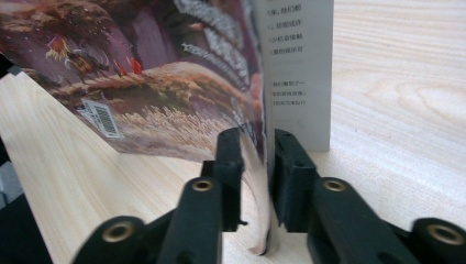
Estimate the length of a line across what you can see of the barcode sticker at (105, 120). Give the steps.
True size ≈ 3.8 cm
Edge pixels: (82, 99), (122, 135)
Size in the image = √((122 - 82)² + (135 - 99)²) = 54 px
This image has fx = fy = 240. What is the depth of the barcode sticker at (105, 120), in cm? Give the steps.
Depth = focal length × true size / size in the image = 240 × 3.8 / 54 = 16.9 cm
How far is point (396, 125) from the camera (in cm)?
15.9
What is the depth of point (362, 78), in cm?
19.0
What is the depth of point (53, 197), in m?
0.215
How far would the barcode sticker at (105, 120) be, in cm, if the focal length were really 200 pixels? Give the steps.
Depth = focal length × true size / size in the image = 200 × 3.8 / 54 = 14.1 cm
